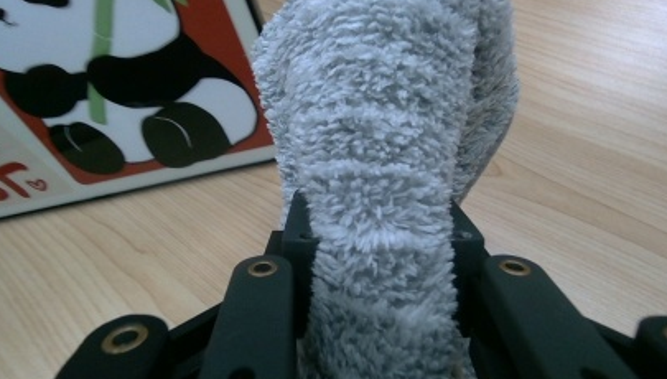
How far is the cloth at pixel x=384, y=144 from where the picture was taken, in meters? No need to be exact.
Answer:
0.07 m.
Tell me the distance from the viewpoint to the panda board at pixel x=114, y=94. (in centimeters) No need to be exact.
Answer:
It's roughly 20 cm from the lens.
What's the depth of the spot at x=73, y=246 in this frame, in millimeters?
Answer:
Roughly 249 mm from the viewpoint.
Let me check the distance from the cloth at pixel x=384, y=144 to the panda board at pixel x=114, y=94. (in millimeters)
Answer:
Roughly 187 mm.
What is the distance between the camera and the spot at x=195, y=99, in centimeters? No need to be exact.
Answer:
Its depth is about 20 cm.
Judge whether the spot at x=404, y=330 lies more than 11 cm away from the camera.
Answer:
No
